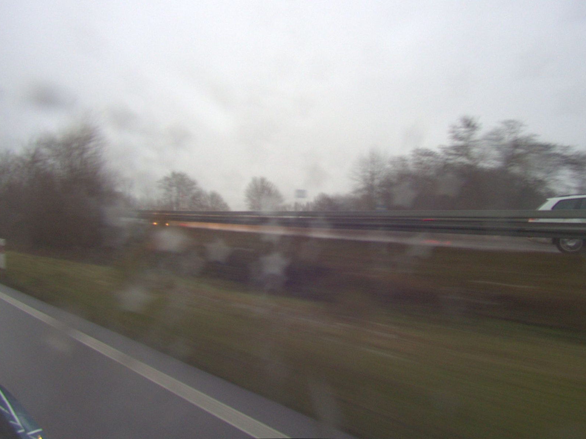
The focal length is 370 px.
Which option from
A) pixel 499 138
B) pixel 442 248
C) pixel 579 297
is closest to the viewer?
pixel 579 297

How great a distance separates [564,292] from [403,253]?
3.29m

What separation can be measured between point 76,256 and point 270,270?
13.6m

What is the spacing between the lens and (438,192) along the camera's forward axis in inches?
339

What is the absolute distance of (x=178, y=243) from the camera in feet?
49.3

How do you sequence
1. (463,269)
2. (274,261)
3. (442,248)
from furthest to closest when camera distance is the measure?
1. (274,261)
2. (442,248)
3. (463,269)

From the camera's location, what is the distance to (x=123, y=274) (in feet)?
37.7

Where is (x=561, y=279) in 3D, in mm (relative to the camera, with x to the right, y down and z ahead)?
(4395, 956, 5968)

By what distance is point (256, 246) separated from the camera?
11.8 metres

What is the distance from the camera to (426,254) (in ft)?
27.0

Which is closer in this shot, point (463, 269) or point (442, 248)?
point (463, 269)

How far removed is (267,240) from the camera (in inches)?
471

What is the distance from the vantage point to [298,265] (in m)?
9.46

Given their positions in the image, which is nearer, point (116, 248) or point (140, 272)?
point (140, 272)

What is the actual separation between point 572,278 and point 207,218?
44.4ft

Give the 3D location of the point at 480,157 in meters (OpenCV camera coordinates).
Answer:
(21.07, -6.76, 40.93)

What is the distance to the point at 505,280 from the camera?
6616 millimetres

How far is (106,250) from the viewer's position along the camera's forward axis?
16.9 meters

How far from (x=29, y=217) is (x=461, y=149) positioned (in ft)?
137

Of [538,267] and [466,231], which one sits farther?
[466,231]

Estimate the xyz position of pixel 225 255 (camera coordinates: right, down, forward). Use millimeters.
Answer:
(-2189, 1131, 11775)

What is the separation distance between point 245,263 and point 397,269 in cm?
443

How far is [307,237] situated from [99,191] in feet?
39.2
